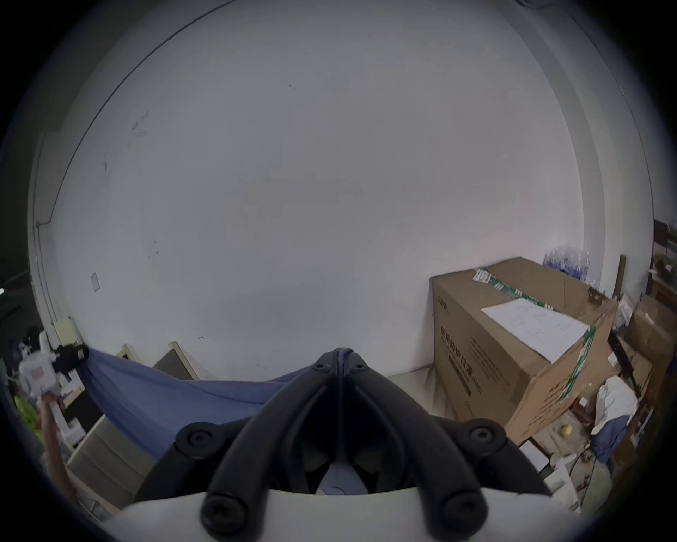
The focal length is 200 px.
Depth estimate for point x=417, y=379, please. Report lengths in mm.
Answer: 858 millimeters
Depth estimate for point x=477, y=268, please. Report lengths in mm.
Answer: 766 millimeters
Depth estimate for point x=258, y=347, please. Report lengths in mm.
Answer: 950 millimeters
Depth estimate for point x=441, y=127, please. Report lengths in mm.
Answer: 609 millimeters
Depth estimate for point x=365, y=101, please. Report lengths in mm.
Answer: 602 millimeters
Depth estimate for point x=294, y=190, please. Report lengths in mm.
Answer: 725 millimeters
